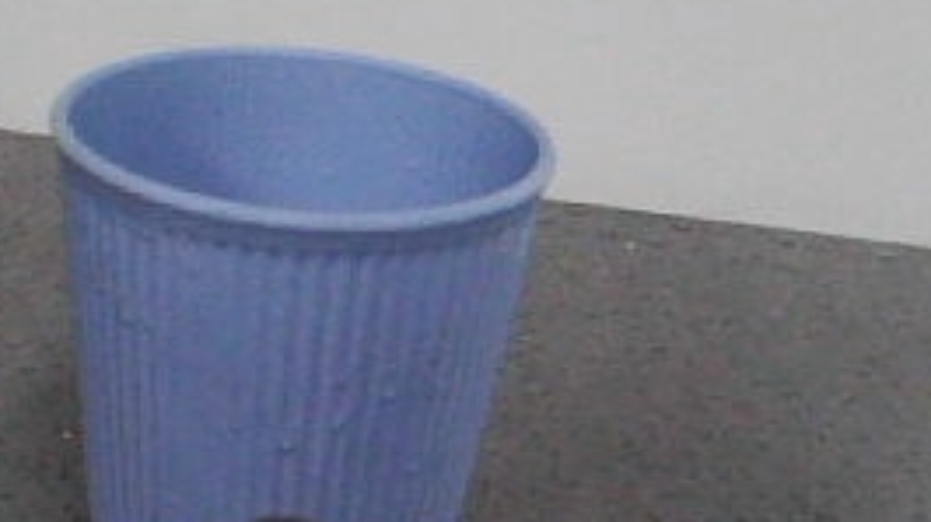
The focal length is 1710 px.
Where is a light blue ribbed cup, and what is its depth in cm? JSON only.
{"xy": [292, 225], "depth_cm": 23.8}
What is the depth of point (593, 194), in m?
0.56
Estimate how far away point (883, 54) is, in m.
0.53
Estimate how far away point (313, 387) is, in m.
0.25
